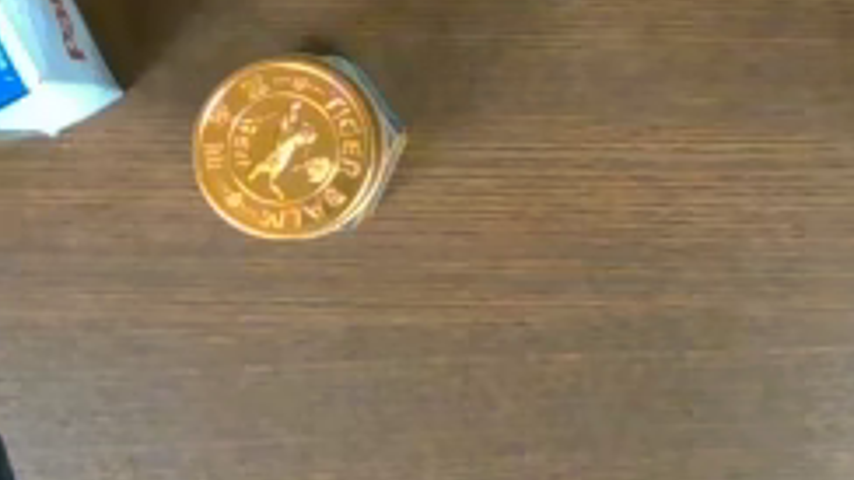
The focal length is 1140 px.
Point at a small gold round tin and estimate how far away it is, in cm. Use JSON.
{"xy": [295, 131], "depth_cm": 23.8}
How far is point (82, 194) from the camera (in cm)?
28.7
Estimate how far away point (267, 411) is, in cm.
28.7
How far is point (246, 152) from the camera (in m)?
0.237
